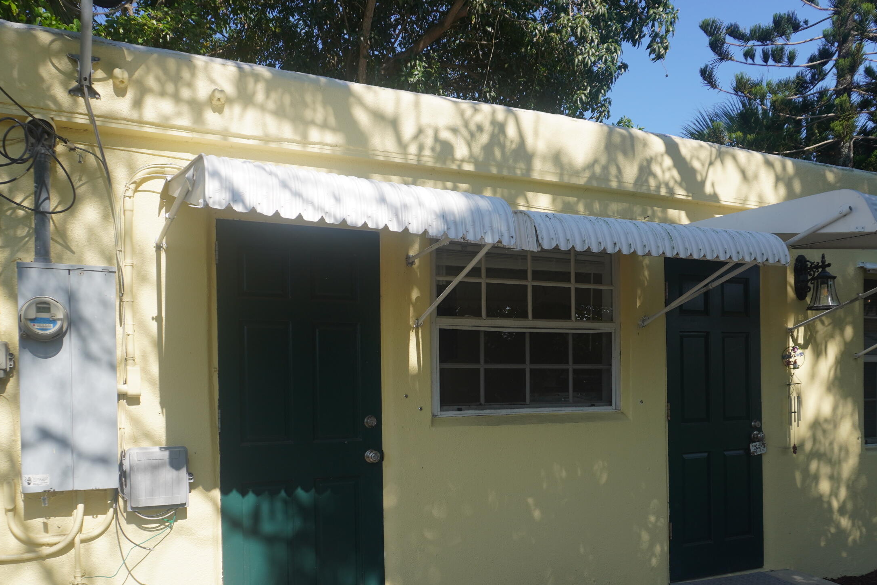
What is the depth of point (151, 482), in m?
3.474
